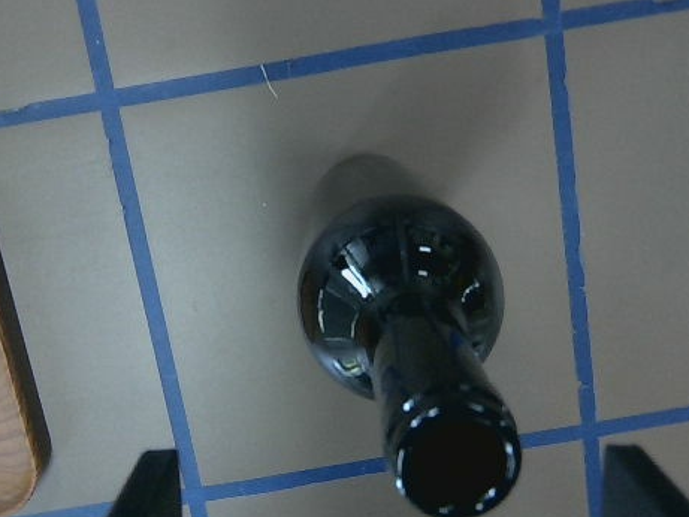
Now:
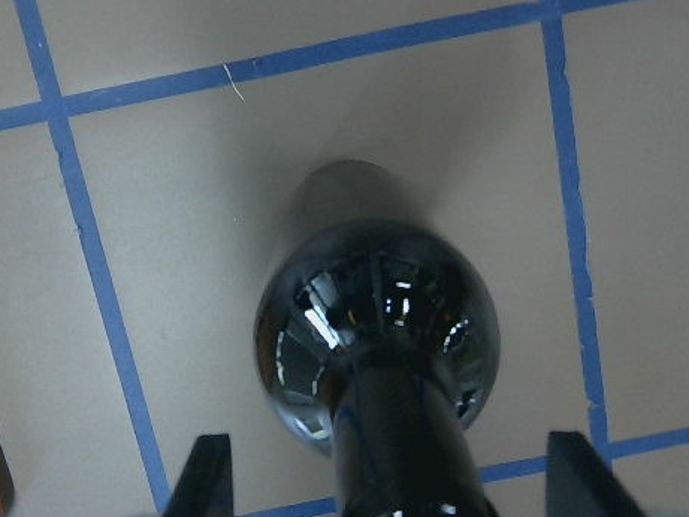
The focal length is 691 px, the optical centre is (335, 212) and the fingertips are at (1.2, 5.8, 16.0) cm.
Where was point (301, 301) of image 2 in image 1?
[337, 262]
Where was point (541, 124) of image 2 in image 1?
[542, 127]
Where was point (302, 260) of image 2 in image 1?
[337, 229]
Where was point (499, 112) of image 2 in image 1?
[505, 115]
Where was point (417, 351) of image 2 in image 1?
[438, 297]
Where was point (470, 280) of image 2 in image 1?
[481, 249]
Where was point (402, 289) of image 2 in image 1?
[424, 252]
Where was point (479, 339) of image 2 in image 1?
[487, 302]
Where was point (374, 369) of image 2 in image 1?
[404, 309]
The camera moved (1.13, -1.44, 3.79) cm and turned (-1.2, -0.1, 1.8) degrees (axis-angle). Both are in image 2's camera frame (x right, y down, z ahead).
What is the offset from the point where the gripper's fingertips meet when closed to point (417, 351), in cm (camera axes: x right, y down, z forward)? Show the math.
Same point in image 1: (438, 297)
Lens distortion: small
Corrected for the turn = (438, 297) rotated by (1.2, 0.1, -1.8) degrees = (441, 279)
Parallax in y = 279 - 351 = -72 px
Pixels from centre = 279 - 212 = 67 px
Depth = (focal length × move down - pixels from centre × move ahead) / parallax = (691 × (-1.44) - 67 × 3.79) / (-72) = (-995.04 - 253.93) / (-72) = -1248.97 / (-72) = 17.3 cm
Right of the camera = (x - centre x) × depth / focal length = (417 - 335) × 17.3 / 691 = 2.1 cm
Down from the camera = (y - centre y) × depth / focal length = (351 - 212) × 17.3 / 691 = 3.5 cm
From the fingertips = (right, down, depth) - fingertips = (2.1, 3.5, 17.3) - (1.2, 5.8, 16.0) = (0.9, -2.3, 1.3) cm
Is that point where the fingertips would close? no
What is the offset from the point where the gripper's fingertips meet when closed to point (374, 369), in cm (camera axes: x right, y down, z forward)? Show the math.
Same point in image 1: (404, 309)
Lens distortion: small
Corrected for the turn = (404, 309) rotated by (1.2, 0.1, -1.8) degrees = (408, 292)
Parallax in y = 292 - 369 = -77 px
Pixels from centre = 292 - 212 = 80 px
Depth = (focal length × move down - pixels from centre × move ahead) / parallax = (691 × (-1.44) - 80 × 3.79) / (-77) = (-995.04 - 303.2) / (-77) = -1298.24 / (-77) = 16.9 cm
Right of the camera = (x - centre x) × depth / focal length = (374 - 335) × 16.9 / 691 = 1.0 cm
Down from the camera = (y - centre y) × depth / focal length = (369 - 212) × 16.9 / 691 = 3.8 cm
From the fingertips = (right, down, depth) - fingertips = (1.0, 3.8, 16.9) - (1.2, 5.8, 16.0) = (-0.2, -2.0, 0.9) cm
Is that point where the fingertips would close? no
